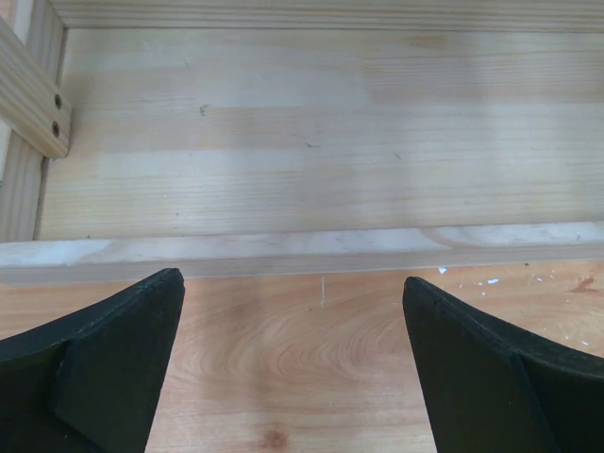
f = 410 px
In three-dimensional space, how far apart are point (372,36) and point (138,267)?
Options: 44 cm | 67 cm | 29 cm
29 cm
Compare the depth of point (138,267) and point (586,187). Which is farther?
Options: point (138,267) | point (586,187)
point (586,187)
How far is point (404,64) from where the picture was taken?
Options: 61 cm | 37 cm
37 cm
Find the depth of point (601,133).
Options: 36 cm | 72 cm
36 cm
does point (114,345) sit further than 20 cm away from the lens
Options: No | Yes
No
